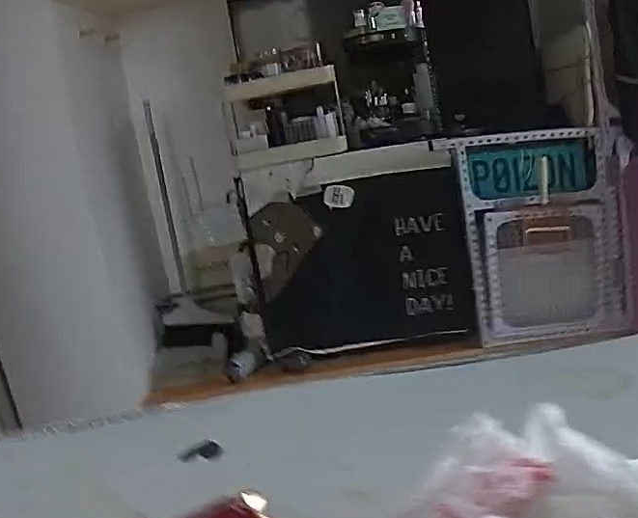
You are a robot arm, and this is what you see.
does the point at (565, 443) sit closer to the lens than the point at (458, 114) does
Answer yes or no.
Yes
Which has the larger depth value, the point at (630, 163) or the point at (362, 259)?
The point at (362, 259)
Between the point at (246, 440) and the point at (499, 344), what's closest to the camera?
The point at (246, 440)
